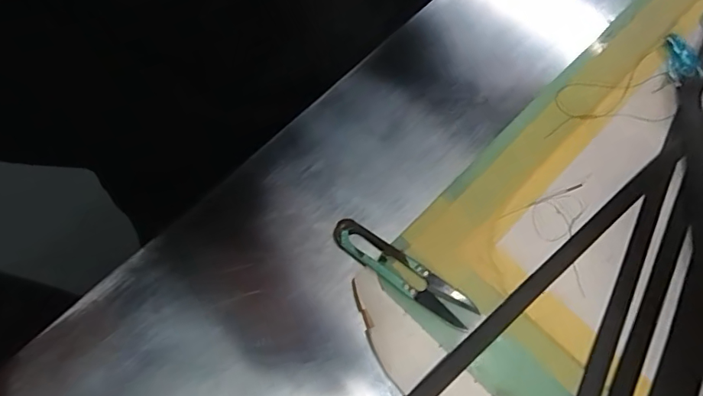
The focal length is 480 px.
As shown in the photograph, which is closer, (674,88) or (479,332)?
(479,332)

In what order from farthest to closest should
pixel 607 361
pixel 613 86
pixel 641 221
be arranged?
pixel 613 86 → pixel 641 221 → pixel 607 361

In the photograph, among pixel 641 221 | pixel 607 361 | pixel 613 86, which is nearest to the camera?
pixel 607 361

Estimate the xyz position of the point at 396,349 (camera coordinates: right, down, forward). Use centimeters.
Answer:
(2.8, 9.6, 30.2)

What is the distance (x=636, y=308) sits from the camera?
30.6cm

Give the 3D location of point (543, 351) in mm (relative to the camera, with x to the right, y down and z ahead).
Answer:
(120, 95, 298)

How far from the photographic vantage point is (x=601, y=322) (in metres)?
0.303

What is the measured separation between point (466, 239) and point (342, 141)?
0.386ft

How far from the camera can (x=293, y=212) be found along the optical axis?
1.128 ft

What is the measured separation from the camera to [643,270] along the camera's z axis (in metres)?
0.317

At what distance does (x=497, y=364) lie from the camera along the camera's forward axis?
29.7 centimetres

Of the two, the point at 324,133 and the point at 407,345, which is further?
the point at 324,133

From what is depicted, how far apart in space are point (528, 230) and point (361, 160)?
0.129m

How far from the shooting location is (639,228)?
32.8 centimetres

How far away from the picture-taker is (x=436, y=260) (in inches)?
12.65

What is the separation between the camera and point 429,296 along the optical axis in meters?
0.310

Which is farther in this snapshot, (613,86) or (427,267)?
(613,86)

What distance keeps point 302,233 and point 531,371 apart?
0.565 ft

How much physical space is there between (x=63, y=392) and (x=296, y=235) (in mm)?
176

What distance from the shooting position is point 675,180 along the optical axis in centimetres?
33.7

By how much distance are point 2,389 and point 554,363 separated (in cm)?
35.5

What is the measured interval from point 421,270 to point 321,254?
70 mm

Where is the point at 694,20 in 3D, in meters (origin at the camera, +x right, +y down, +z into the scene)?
(0.275, -0.143, 0.385)
